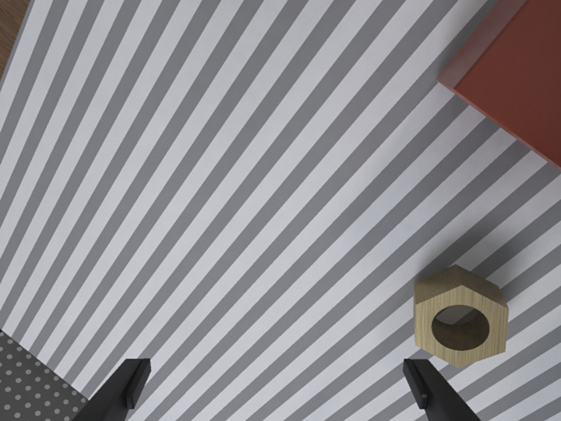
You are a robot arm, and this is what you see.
(1) Compute the norm of the vector from the spot at column 386, row 272 to the nut at column 465, row 335.
Solution: Straight line: 1.5 inches.
(2) Checking: how far is the spot at column 501, row 280 from my camera right now?
Solution: Somewhere near 6.4 inches.
(3) Looking at this photo, is the spot at column 40, row 373 farther from the camera than the nut at column 465, row 335? Reply YES or NO.
Solution: YES
(4) Say the depth of the spot at column 491, row 272.
Solution: The spot at column 491, row 272 sits about 6.4 inches away.
(5) Is the spot at column 91, row 129 or the spot at column 226, row 68 the nearer one?
Solution: It looks like the spot at column 226, row 68 is nearer.
(6) I need to know if the spot at column 386, row 272 is closer than 20 inches to the camera. Reply YES or NO.
Solution: YES
